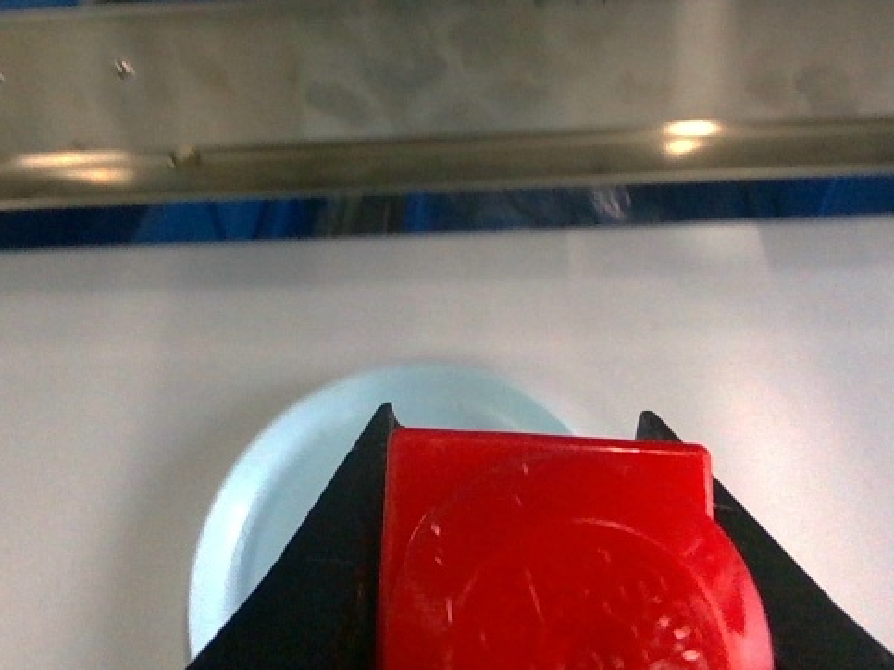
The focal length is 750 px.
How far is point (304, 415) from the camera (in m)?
0.357
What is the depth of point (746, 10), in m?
0.276
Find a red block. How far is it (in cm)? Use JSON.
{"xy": [563, 563], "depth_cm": 6.4}
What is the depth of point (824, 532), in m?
0.323
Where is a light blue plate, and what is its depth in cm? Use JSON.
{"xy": [282, 471], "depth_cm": 34.7}
